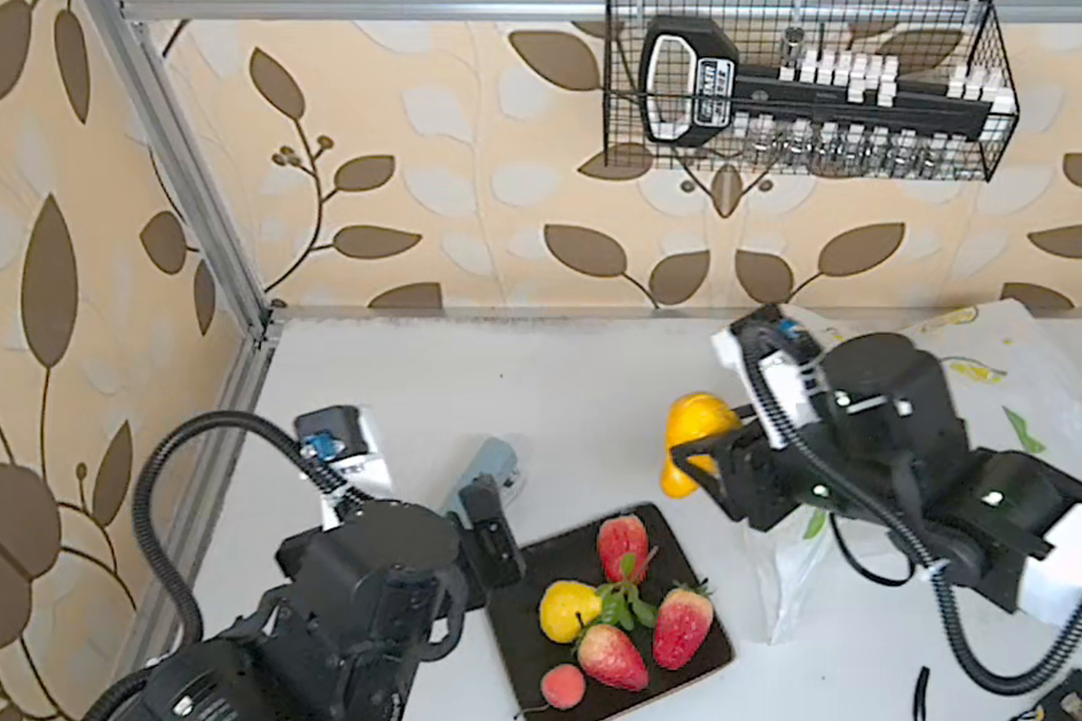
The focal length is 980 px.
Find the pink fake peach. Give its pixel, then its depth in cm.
(565, 685), 88.6 cm
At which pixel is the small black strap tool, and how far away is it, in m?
(1074, 718), 0.869 m
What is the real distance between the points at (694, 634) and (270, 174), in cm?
70.0
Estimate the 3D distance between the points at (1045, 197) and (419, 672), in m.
0.917
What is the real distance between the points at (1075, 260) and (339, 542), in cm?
101.3
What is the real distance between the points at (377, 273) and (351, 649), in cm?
83.6
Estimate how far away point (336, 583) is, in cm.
45.5
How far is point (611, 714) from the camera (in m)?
0.892
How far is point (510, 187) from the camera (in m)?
1.115
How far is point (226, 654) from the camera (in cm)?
47.5
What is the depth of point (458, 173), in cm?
110.0
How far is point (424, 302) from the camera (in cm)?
125.3
